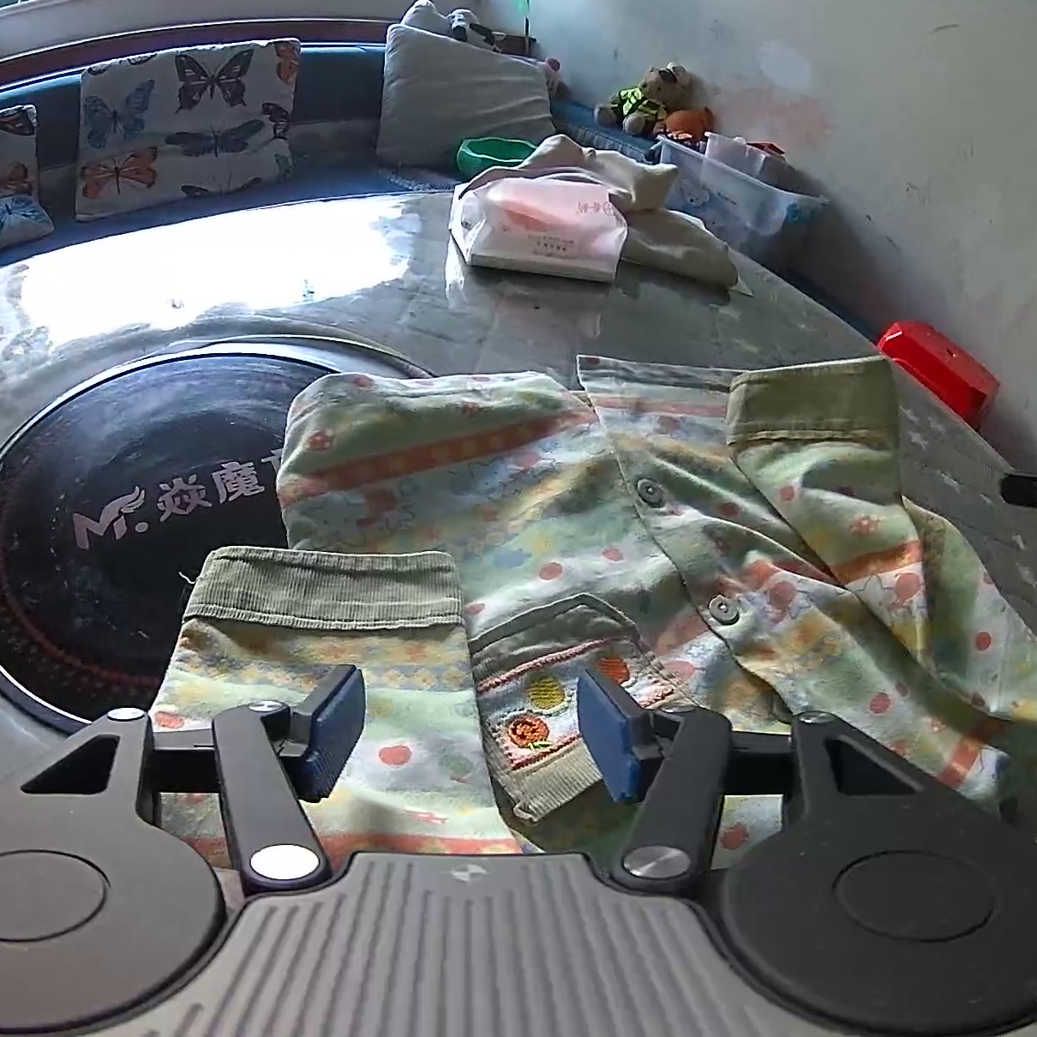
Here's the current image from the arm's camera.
The physical length of the cuff at (308, 590) comes to roughly 103 millimetres.
Seen from the camera, the round black cooktop lies at a depth of 245 millimetres.
Out of the patterned garment at (717, 539) and the cuff at (308, 590), closest to the camera is the cuff.
